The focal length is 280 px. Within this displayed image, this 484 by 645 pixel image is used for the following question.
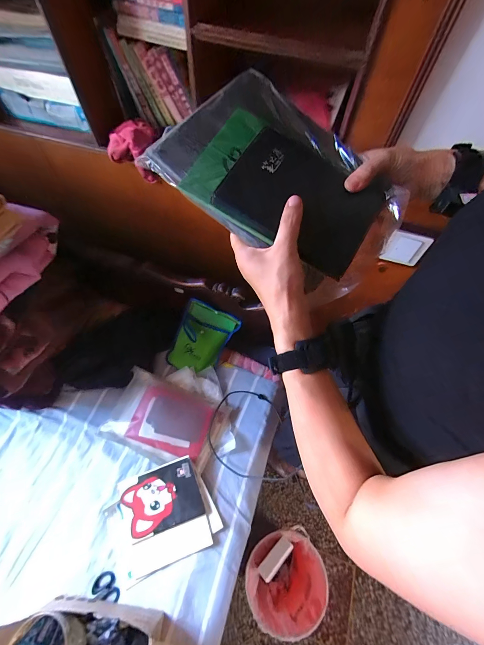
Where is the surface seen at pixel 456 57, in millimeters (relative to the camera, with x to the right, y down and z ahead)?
(306, -378, 398)

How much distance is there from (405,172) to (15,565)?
1.13 m

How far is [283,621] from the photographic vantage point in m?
0.86

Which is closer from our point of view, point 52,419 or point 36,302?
point 36,302

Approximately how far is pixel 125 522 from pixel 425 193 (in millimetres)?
932

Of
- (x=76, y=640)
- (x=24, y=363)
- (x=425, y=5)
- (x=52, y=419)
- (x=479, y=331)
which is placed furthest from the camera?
(x=52, y=419)

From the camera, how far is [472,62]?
0.40m

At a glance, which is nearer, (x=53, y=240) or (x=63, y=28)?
(x=63, y=28)

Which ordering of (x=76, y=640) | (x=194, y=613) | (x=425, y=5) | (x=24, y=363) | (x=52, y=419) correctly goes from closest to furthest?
1. (x=425, y=5)
2. (x=76, y=640)
3. (x=194, y=613)
4. (x=24, y=363)
5. (x=52, y=419)

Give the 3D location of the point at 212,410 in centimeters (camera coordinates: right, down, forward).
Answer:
(-8.6, 25.9, 82.2)

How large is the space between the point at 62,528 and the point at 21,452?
23.2 centimetres

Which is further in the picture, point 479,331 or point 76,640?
point 76,640

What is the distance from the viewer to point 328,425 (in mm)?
280

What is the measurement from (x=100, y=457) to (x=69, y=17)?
39.93 inches

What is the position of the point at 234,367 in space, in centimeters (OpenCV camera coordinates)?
(-2.5, 14.6, 91.0)

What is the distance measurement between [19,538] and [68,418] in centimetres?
29.0

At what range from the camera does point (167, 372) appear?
89.9 centimetres

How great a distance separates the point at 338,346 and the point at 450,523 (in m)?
0.21

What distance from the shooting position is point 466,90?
0.43 meters

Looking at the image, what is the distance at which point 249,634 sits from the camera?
40.22 inches

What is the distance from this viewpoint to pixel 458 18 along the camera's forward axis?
365 millimetres

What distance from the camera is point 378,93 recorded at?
18.09 inches

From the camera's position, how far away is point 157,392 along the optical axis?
825 mm
